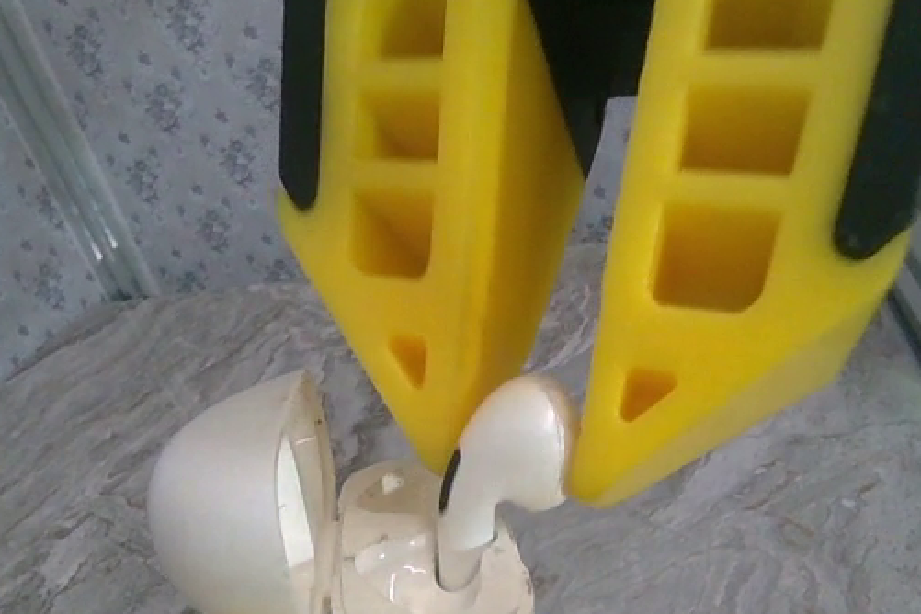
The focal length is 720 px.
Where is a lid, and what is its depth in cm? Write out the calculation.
Location: (243, 480)
Edge pixels: (150, 513), (333, 508)
Size in pixels = √((333 - 150)² + (513 - 508)²) = 183 px
True size ≈ 1.8 cm
Depth = focal length × true size / size in pixels = 720 × 1.8 / 183 = 7.1 cm
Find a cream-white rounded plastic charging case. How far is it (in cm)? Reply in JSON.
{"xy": [256, 543], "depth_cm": 6.2}
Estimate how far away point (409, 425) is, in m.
0.084
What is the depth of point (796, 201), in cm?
6.4
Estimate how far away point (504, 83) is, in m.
0.078
